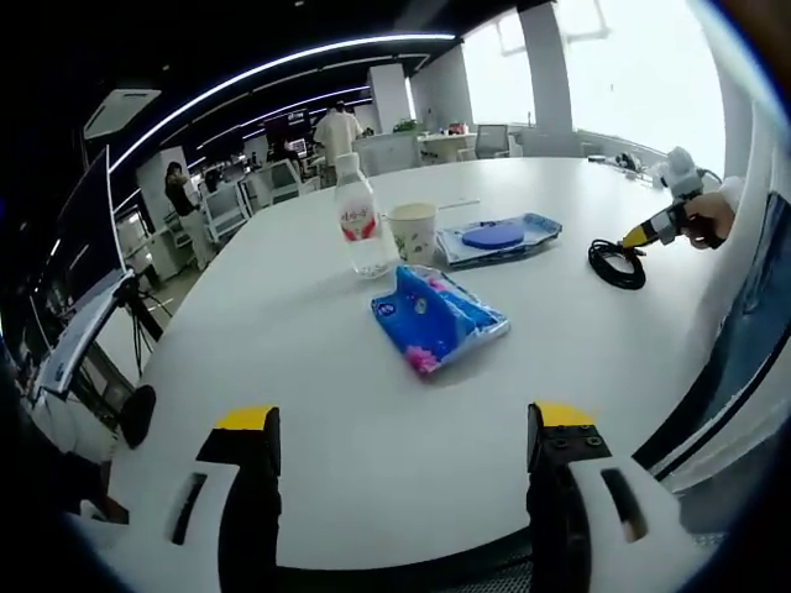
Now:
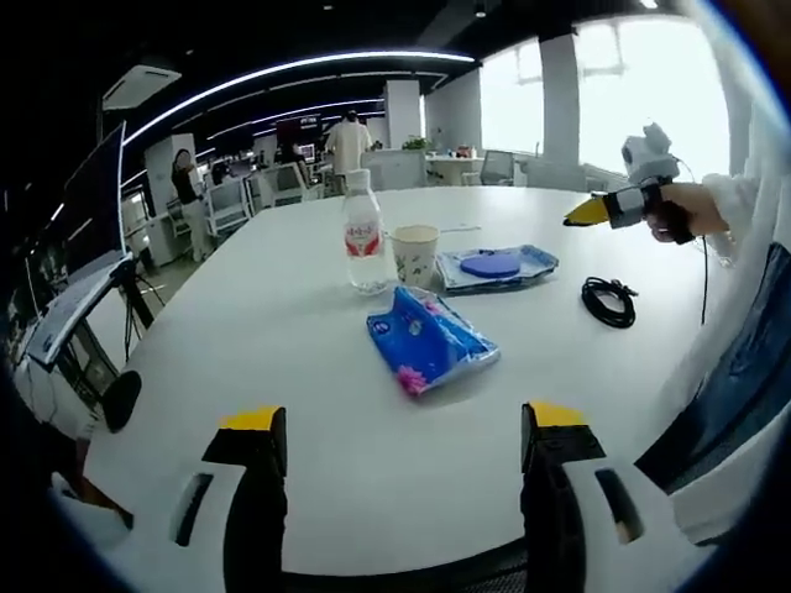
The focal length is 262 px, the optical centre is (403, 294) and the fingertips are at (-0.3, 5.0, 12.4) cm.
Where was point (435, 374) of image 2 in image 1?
[445, 351]
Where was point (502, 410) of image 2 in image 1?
[513, 383]
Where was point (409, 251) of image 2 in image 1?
[408, 229]
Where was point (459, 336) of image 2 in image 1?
[466, 310]
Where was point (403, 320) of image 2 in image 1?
[408, 300]
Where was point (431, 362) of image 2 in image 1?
[440, 340]
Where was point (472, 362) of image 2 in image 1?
[481, 336]
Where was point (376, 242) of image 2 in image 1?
[372, 225]
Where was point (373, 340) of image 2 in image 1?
[379, 323]
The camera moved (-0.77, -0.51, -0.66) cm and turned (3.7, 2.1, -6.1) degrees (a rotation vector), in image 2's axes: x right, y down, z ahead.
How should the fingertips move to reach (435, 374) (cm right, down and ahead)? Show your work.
Match in image 1: (445, 351)
Lens distortion: small
Corrected for the turn = (445, 351) rotated by (-3.7, -2.1, 6.1) degrees = (429, 372)
Shift in x = 429 - 435 = -6 px, too small to triangulate
Depth ≈ 23.4 cm
Right of the camera ≈ 3.0 cm
Down from the camera ≈ 7.5 cm
From the fingertips = (right, down, depth) - fingertips = (3.0, 7.5, 23.4) - (-0.3, 5.0, 12.4) = (3.3, 2.5, 11.0) cm
Is that point where the fingertips would close? no
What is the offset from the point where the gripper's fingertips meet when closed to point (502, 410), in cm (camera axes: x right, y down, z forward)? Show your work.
Match in image 1: (513, 383)
Lens distortion: too large to triangulate
Depth ≈ 20.8 cm
Right of the camera ≈ 8.9 cm
Down from the camera ≈ 10.6 cm
From the fingertips = (right, down, depth) - fingertips = (8.9, 10.6, 20.8) - (-0.3, 5.0, 12.4) = (9.2, 5.6, 8.4) cm
Is that point where the fingertips would close? no
